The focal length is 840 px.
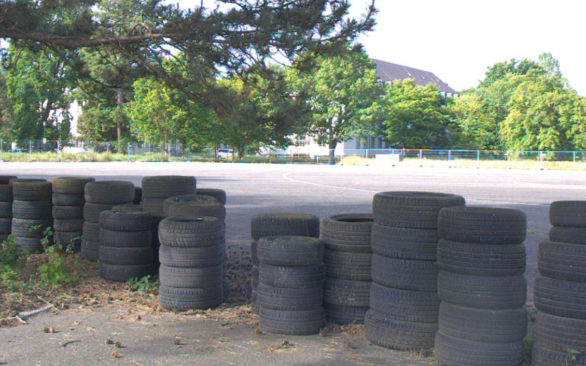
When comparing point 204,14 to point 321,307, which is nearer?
point 321,307

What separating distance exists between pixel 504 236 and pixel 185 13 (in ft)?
20.3

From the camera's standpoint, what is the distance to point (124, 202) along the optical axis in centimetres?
1087

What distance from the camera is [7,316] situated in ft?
24.1

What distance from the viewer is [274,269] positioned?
7026 mm

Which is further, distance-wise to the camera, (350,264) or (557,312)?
(350,264)

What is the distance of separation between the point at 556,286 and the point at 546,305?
170mm

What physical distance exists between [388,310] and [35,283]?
12.1 feet

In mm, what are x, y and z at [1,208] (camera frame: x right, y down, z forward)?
(-4102, 348, 11639)

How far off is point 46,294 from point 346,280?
3.07 m

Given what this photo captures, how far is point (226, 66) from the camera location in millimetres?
11940

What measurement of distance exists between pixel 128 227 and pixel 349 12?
4.10 m

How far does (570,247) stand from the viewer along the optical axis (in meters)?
5.83

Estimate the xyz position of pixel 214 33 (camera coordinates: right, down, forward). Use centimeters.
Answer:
(-94, -171, 995)

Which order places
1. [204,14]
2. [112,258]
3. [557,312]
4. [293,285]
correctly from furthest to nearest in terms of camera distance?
[204,14] > [112,258] > [293,285] > [557,312]

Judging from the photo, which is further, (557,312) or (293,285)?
(293,285)

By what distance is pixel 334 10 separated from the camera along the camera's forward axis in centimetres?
1112

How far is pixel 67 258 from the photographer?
1096 centimetres

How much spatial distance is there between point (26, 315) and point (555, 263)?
4.52m

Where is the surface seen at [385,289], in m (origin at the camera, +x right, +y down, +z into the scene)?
(0.74, 0.81, 6.80)

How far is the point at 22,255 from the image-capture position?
32.0 ft

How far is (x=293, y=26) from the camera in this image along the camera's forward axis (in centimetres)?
1153

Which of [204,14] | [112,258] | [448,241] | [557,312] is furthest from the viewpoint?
[204,14]
